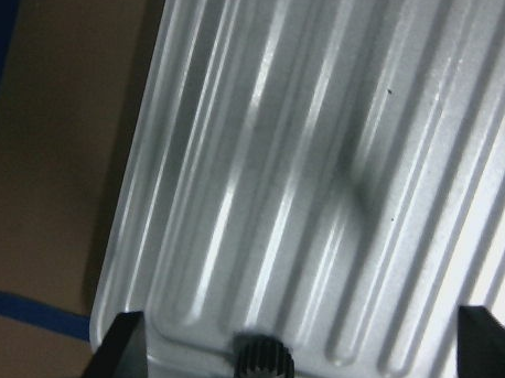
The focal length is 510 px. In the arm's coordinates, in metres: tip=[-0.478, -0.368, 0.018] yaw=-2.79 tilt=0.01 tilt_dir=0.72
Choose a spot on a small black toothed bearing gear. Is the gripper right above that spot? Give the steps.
Small black toothed bearing gear: at (264, 375)
Spot straight below the gripper: (293, 286)
Offset right in the image ≈ -0.012 m
Offset up in the image ≈ -0.027 m
Image right, in the arm's axes = (cos(yaw), sin(yaw)) = (cos(-2.79), sin(-2.79)) = (-0.939, -0.344)
Image up, in the arm's axes = (-sin(yaw), cos(yaw)) = (0.344, -0.939)
Move = offset right * image right + offset up * image up = -0.012 * (-0.939, -0.344) + (-0.027) * (0.344, -0.939) = (0.002, 0.029) m
New position = tip + move = (-0.478, -0.368) + (0.002, 0.029) = (-0.476, -0.339) m
Distance to move = sqrt(0.002^2 + 0.029^2) = 0.029 m
Lined up (within 0.02 m)? 0.029 >= 0.02, so no
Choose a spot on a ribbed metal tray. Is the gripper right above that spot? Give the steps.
Ribbed metal tray: at (372, 149)
Spot straight below the gripper: (293, 286)
Offset right in the image ≈ 0.027 m
Offset up in the image ≈ 0.050 m
Image right, in the arm's axes = (cos(yaw), sin(yaw)) = (cos(-2.79), sin(-2.79)) = (-0.939, -0.344)
Image up, in the arm's axes = (-sin(yaw), cos(yaw)) = (0.344, -0.939)
Move = offset right * image right + offset up * image up = 0.027 * (-0.939, -0.344) + 0.050 * (0.344, -0.939) = (-0.008, -0.056) m
New position = tip + move = (-0.478, -0.368) + (-0.008, -0.056) = (-0.486, -0.424) m
Distance to move = sqrt((-0.008)^2 + (-0.056)^2) = 0.057 m
Lined up (within 0.02 m)? 0.057 >= 0.02, so no
